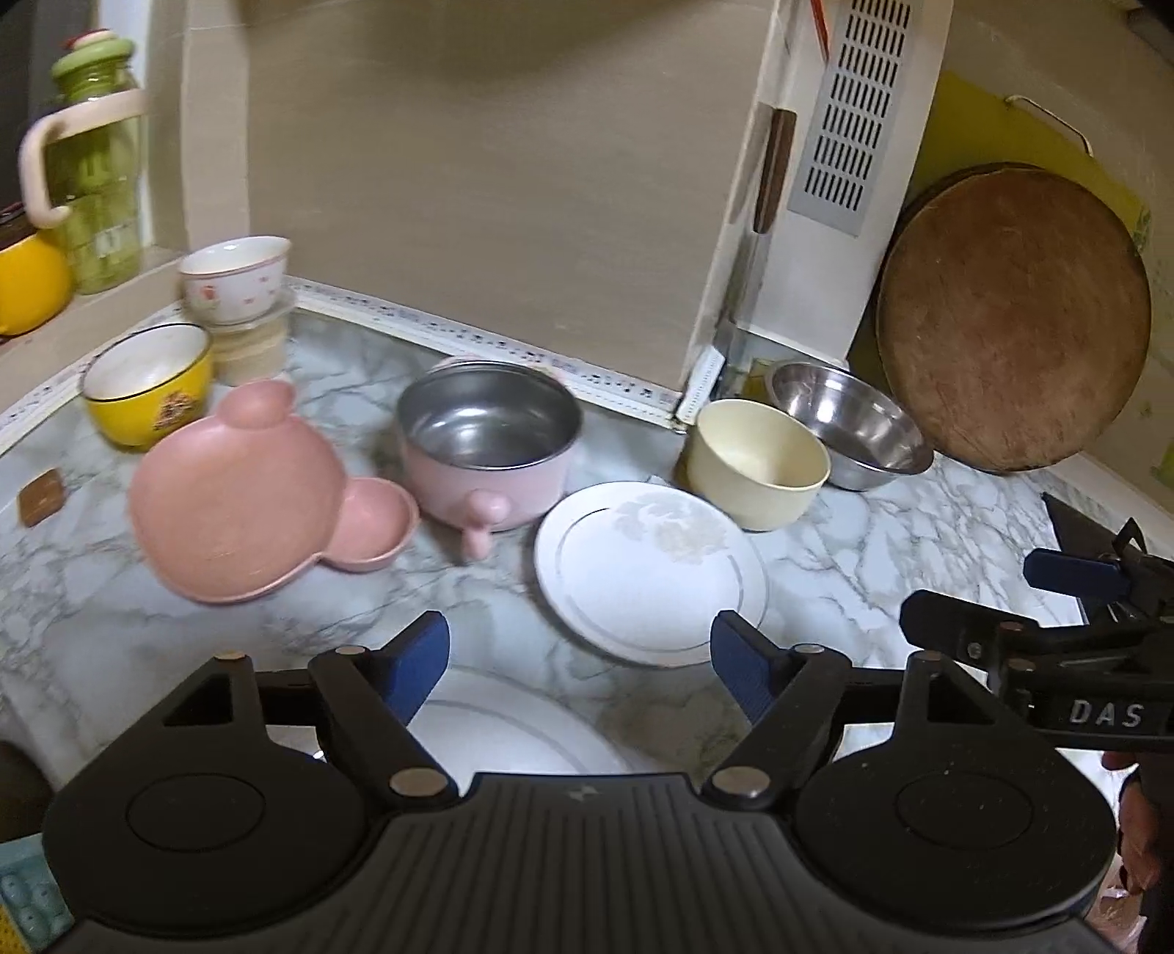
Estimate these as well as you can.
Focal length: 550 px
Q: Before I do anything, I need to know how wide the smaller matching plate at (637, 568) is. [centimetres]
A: 15.5cm.
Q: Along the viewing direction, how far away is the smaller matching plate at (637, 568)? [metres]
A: 0.361m.
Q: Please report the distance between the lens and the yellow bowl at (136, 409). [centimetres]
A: 31.1cm.
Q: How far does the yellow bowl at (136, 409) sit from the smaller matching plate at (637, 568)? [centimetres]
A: 39.2cm.
